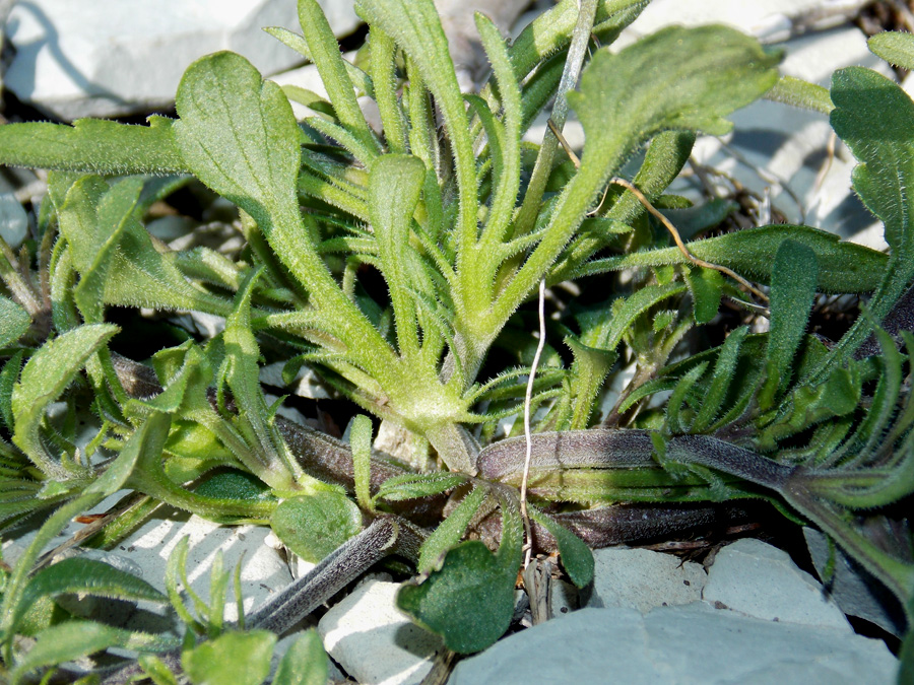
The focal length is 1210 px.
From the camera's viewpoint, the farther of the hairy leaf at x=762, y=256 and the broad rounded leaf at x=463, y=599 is the hairy leaf.
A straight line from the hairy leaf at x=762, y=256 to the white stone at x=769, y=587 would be 4.0 centimeters long.
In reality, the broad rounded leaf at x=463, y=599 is 1.2 centimeters wide.
